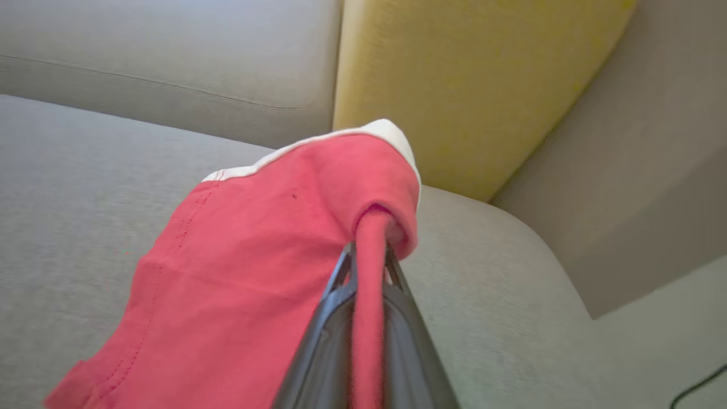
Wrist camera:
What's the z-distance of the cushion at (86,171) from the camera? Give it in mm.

215

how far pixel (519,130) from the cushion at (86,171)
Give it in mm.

481

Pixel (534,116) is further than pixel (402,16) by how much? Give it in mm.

69

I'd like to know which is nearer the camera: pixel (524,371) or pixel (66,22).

pixel (524,371)

